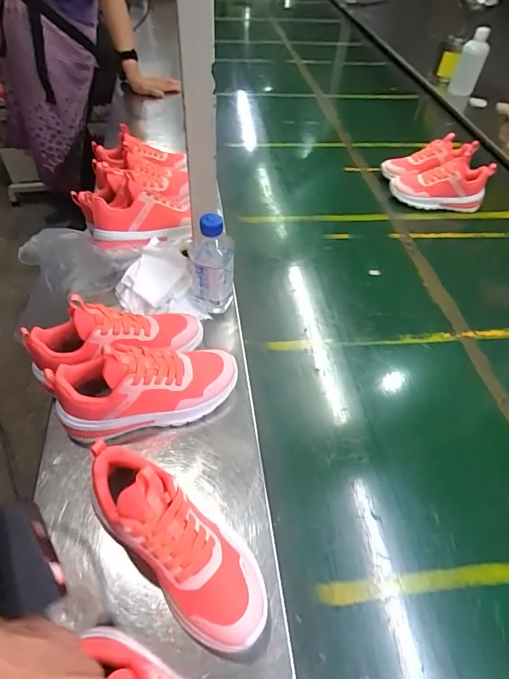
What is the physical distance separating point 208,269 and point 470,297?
0.911 m

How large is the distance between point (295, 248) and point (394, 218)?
25.7 cm

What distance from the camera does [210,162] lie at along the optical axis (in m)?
0.574

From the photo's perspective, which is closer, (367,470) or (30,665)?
(30,665)

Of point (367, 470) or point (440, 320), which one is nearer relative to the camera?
point (367, 470)

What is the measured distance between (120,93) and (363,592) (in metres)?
1.362

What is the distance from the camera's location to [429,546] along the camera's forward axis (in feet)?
1.612

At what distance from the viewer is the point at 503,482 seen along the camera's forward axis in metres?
0.543

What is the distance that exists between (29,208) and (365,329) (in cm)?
184.8

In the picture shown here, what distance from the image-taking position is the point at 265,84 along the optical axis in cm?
161.4

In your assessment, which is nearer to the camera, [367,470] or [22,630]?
[22,630]

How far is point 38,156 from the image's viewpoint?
145.1cm

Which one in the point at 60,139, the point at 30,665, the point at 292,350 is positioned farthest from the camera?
the point at 60,139

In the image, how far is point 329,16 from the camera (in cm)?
186.1

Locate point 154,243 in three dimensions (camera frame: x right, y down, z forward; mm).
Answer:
(-165, -158, 687)

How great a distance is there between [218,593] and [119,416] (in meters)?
0.226

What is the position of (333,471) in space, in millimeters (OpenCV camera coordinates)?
(103, 172, 544)

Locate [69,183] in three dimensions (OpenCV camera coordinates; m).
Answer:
(-0.694, -0.585, 1.569)

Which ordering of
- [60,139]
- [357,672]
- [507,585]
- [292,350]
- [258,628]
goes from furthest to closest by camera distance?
[60,139], [292,350], [507,585], [357,672], [258,628]

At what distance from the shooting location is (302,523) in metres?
0.499

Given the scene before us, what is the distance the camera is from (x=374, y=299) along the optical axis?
0.761 meters

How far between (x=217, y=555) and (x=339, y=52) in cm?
186.6

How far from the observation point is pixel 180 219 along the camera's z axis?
2.345ft
